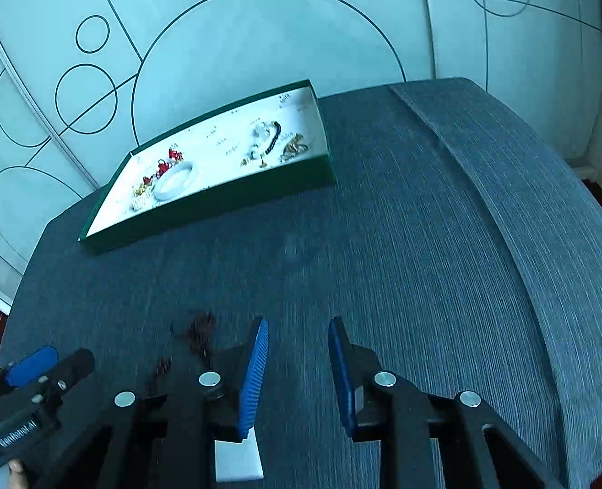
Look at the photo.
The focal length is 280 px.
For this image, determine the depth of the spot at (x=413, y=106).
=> 0.314 metres
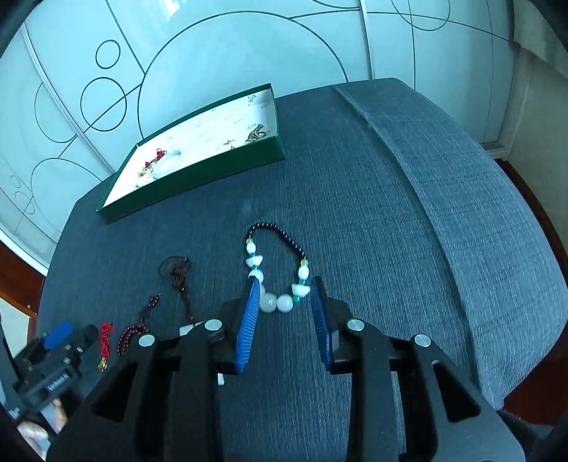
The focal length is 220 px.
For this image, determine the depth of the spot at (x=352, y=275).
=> 0.160 metres
